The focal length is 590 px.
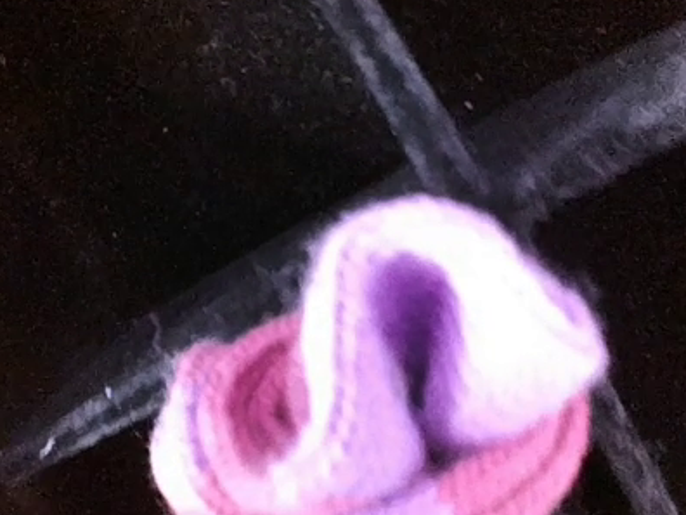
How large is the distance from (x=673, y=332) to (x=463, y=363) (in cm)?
8.5

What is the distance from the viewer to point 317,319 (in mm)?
47

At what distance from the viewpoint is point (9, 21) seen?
10.2cm

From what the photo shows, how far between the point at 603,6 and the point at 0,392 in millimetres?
119

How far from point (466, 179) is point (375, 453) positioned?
0.085 feet

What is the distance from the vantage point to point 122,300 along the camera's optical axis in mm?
119

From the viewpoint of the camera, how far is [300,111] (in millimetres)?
104

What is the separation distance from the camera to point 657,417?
11.4 centimetres

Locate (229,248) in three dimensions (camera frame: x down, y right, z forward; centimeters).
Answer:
(-0.2, -2.2, 11.2)

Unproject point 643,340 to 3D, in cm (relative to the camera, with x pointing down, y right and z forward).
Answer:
(1.6, 6.2, 11.1)

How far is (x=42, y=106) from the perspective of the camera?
0.108m

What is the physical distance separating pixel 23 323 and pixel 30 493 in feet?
0.101

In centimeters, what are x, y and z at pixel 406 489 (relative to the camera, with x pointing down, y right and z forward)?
(2.0, 0.5, 4.9)

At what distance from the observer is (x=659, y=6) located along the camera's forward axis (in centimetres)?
9.0

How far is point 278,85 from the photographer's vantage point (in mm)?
103

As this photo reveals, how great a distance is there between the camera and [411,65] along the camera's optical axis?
0.052 m

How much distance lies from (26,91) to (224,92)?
43 mm
